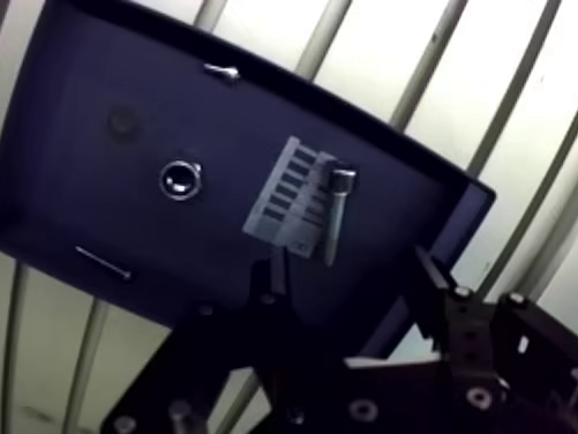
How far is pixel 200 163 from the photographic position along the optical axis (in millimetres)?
195

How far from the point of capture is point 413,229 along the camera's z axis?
21.7cm

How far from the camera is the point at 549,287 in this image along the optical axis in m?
0.233

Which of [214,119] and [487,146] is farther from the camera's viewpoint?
[487,146]

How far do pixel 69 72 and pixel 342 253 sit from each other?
0.156 metres

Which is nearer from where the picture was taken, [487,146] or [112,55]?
[112,55]

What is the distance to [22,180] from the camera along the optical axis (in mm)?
186

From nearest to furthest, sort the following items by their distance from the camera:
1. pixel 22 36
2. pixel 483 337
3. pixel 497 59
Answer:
pixel 483 337
pixel 22 36
pixel 497 59

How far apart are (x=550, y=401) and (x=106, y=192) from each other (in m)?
0.196

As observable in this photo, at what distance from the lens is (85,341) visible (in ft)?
0.785

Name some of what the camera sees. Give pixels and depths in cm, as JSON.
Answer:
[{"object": "small screw", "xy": [223, 72], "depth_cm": 17.8}, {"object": "pale ribbed plate", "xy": [285, 202], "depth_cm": 20.5}, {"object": "thin pin", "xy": [103, 262], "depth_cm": 20.6}, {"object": "round metal nut", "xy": [182, 180], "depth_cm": 19.2}]

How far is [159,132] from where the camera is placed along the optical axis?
0.189m

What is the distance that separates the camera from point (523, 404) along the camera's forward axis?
0.089 metres

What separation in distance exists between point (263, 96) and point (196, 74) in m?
0.031

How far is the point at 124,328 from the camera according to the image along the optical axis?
0.760 feet

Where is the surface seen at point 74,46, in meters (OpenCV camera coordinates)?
(-0.094, -0.076, 0.169)

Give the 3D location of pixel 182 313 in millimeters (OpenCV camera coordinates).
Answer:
(-52, 47, 209)

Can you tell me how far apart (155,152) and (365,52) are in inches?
4.13
